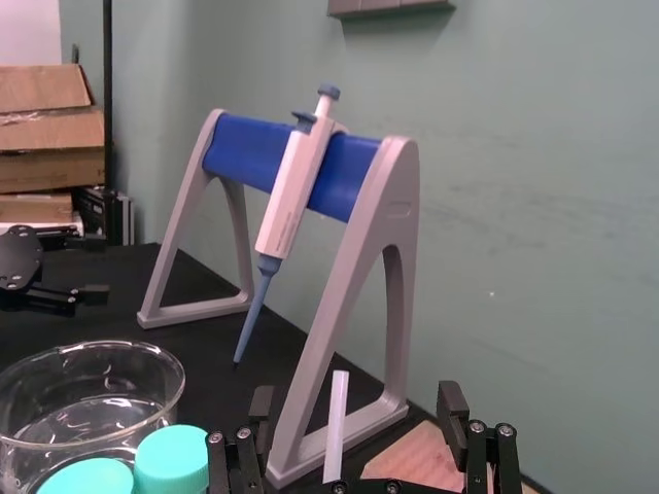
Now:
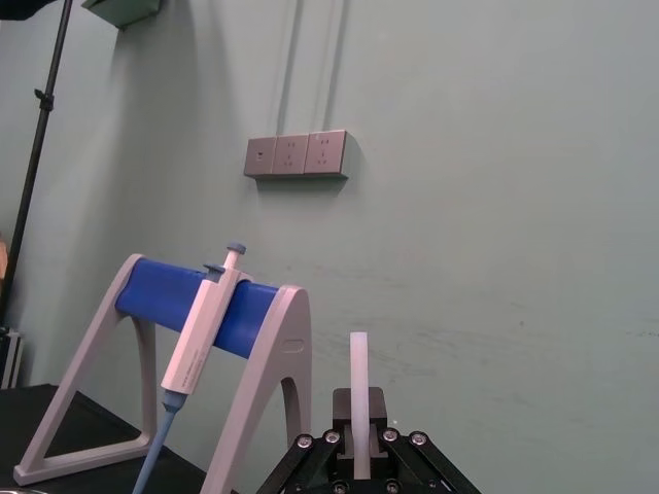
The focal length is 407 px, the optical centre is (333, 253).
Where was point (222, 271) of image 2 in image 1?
[314, 120]
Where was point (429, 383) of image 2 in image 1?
[537, 256]
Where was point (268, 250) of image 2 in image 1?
[356, 106]
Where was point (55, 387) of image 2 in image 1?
[159, 245]
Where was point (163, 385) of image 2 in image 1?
[257, 248]
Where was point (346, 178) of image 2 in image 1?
[453, 9]
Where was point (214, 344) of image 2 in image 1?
[308, 205]
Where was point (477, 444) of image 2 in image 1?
[586, 322]
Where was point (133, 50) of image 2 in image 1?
out of view
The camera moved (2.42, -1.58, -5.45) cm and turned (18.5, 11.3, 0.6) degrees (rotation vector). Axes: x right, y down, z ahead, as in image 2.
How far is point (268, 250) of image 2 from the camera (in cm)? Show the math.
In image 1: (356, 106)
Lens distortion: small
With the camera's turn undone = (356, 106) rotated by (-18.5, -11.3, -0.6) degrees = (275, 243)
Shift in x = 275 - 268 = 7 px, too small to triangulate
Depth by eye ≈ 90.2 cm
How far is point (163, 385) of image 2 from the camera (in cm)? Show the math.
In image 1: (257, 248)
Lens distortion: small
With the camera's turn undone = (257, 248) rotated by (-18.5, -11.3, -0.6) degrees = (163, 389)
Shift in y = 389 - 385 = 4 px, too small to triangulate
Depth by eye ≈ 35.2 cm
